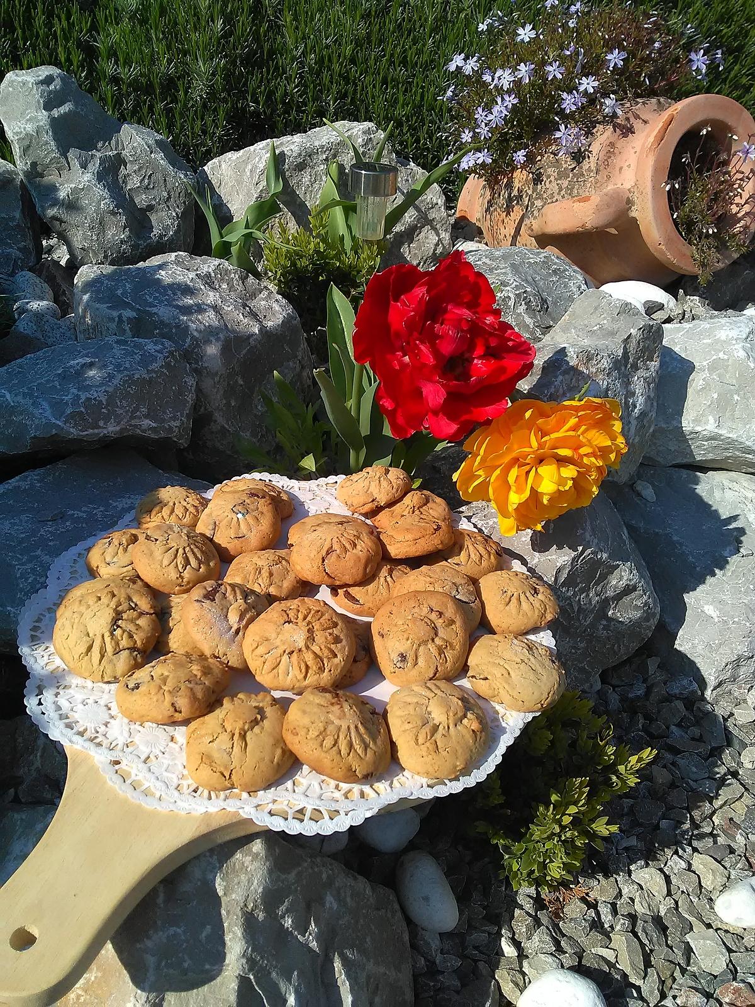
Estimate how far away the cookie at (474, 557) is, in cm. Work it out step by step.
Edges: (454, 532), (504, 564)
Physical span ≈ 4.3 cm
Span in pixels = √((504 - 454)² + (564 - 532)²) = 59 px
Focal length ≈ 780 px
Depth = focal length · physical span / span in pixels = 780 · 4.3 / 59 = 56.8 cm
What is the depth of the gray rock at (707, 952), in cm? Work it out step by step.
Edges: (695, 931), (718, 974)
Physical span ≈ 3.8 cm
Span in pixels = √((718 - 695)² + (974 - 931)²) = 49 px
Depth = focal length · physical span / span in pixels = 780 · 3.8 / 49 = 60.5 cm
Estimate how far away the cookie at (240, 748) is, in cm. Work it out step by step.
Edges: (185, 756), (295, 756)
Physical span ≈ 6.0 cm
Span in pixels = 295 - 185 = 110 px
Depth = focal length · physical span / span in pixels = 780 · 6.0 / 110 = 42.5 cm
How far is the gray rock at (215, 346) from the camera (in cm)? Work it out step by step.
Edges: (77, 272), (247, 470)
Physical span ≈ 26.4 cm
Span in pixels = √((247 - 77)² + (470 - 272)²) = 261 px
Depth = focal length · physical span / span in pixels = 780 · 26.4 / 261 = 78.9 cm
